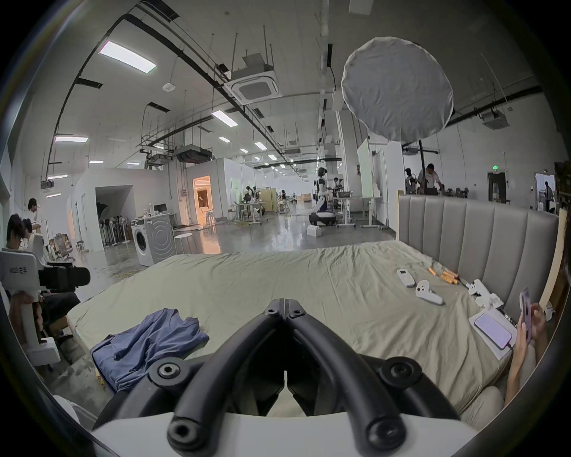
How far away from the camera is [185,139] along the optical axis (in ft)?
20.984

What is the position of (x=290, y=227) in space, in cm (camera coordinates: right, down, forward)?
(13.3, -4.1, 479.6)

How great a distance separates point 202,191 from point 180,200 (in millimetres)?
1126

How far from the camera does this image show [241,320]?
1.673 feet

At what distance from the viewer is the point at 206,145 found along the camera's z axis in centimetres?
693.4

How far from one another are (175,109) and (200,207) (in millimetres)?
4725

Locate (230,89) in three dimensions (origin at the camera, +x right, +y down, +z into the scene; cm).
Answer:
(-113.5, -284.2, 254.5)

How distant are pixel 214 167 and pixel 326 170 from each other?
17.142ft

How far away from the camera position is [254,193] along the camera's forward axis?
7.161m

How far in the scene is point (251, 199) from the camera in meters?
7.044

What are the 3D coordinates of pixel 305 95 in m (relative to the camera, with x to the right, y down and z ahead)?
(0.798, -5.427, 5.480)

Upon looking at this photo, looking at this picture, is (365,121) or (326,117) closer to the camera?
(365,121)

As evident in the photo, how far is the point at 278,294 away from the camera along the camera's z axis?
0.670m

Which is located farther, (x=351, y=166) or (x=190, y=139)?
(x=190, y=139)

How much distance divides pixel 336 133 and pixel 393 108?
6.777 metres

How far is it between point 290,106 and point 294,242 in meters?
6.337

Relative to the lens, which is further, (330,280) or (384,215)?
(384,215)

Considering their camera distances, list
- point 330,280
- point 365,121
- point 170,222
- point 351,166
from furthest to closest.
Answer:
point 351,166, point 170,222, point 365,121, point 330,280

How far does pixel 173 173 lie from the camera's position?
6.624m

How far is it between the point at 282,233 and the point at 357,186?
10.907 feet

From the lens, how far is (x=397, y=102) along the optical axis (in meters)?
0.782

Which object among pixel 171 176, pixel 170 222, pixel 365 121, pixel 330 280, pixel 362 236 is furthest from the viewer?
pixel 171 176

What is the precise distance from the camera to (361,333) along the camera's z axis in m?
0.391
